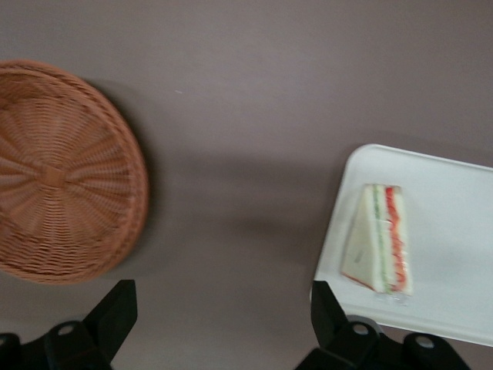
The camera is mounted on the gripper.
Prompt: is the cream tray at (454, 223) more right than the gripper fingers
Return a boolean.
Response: true

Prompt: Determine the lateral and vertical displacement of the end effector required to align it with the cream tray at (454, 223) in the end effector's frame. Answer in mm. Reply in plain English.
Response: The alignment correction needed for the cream tray at (454, 223) in the gripper frame is 304 mm right and 39 mm down.

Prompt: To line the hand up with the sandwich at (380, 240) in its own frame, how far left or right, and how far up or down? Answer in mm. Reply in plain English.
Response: Aligning the claw with the sandwich at (380, 240) in the gripper's own frame takes 177 mm right and 46 mm down.

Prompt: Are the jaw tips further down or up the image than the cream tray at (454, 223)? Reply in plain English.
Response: The jaw tips are further down in the image.

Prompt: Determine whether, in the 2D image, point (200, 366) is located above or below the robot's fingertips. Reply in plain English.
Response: In the 2D image, point (200, 366) is below the robot's fingertips.

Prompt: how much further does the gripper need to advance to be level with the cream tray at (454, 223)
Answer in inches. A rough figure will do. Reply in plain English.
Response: Moving straight along its axis, the tool tip reaches the level of the cream tray at (454, 223) after 10 in.

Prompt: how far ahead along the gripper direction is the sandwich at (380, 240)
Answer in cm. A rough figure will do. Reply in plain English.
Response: For the fingertips to be even with the sandwich at (380, 240), the arm must advance 20 cm.

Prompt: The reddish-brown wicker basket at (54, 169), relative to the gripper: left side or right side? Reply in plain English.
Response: Horizontally, the reddish-brown wicker basket at (54, 169) is offset from the gripper to the left.

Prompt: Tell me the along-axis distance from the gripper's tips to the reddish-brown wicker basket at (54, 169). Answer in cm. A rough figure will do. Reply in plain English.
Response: Depth-wise, along the approach, the reddish-brown wicker basket at (54, 169) lies in front of the fingers by 27 cm.

